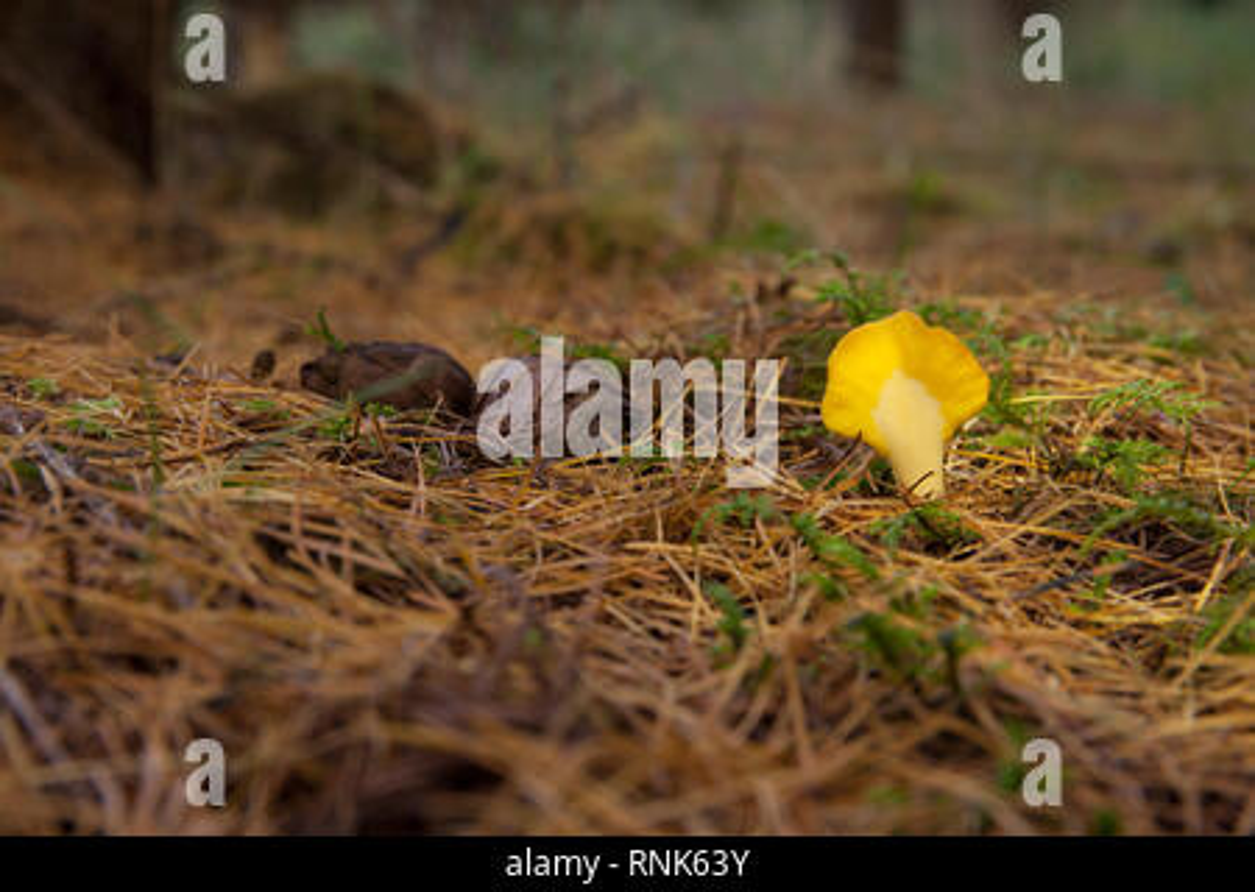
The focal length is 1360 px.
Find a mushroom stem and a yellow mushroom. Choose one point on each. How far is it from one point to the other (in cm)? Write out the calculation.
Mushroom stem: at (913, 433), depth ≈ 36.0 cm
Yellow mushroom: at (904, 394), depth ≈ 35.8 cm
Gap in the image plane ≈ 1.1 cm
Depth gap = 36.0 - 35.8 = 0.2 cm
Straight-line distance = √(gap in the image plane² + depth gap²) = √(1.1² + 0.2²) = 1.1 cm
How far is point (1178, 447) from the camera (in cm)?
41.1
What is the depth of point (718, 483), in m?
0.372
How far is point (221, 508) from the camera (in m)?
0.320
